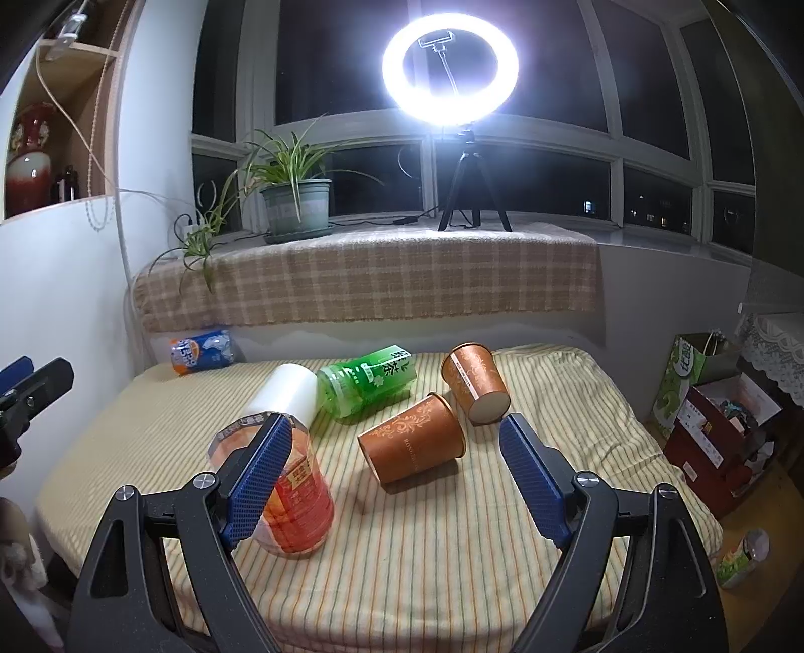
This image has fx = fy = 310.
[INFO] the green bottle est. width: 57 mm
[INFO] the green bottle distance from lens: 344 mm
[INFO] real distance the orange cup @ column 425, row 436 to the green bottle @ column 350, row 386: 120 mm
